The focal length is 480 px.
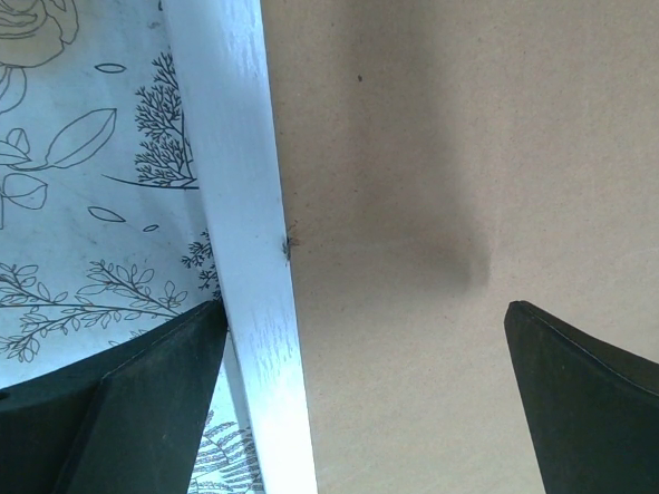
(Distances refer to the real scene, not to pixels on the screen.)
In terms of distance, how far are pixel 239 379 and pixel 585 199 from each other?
14.2cm

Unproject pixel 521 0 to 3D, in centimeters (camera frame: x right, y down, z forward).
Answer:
(5.4, -6.9, 12.9)

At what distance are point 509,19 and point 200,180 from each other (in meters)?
0.10

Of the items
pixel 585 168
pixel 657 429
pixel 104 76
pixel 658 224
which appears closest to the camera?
pixel 657 429

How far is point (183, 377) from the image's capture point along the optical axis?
0.12m

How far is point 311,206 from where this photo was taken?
5.58 inches

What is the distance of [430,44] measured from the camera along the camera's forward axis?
0.13m

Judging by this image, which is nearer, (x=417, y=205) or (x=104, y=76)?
(x=104, y=76)

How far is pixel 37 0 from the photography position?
0.345 ft

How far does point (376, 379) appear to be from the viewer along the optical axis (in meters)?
0.18

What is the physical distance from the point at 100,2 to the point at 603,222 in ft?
0.58

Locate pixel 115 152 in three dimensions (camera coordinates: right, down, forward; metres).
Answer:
(-0.053, -0.023, 0.124)

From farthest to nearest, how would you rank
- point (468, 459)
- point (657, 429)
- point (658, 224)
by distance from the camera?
1. point (468, 459)
2. point (658, 224)
3. point (657, 429)

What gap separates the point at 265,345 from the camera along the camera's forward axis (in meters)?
0.15

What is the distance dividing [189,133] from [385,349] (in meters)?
0.10

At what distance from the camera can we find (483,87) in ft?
0.46

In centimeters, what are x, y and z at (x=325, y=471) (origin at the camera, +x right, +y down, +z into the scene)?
(-0.1, 9.1, 19.4)

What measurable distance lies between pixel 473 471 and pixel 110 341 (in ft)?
0.57

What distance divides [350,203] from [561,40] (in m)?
0.08

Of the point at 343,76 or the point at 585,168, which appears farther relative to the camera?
the point at 585,168

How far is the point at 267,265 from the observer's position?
14.2cm

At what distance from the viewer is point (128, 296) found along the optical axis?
14.4 centimetres

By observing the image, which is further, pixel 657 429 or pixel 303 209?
pixel 303 209
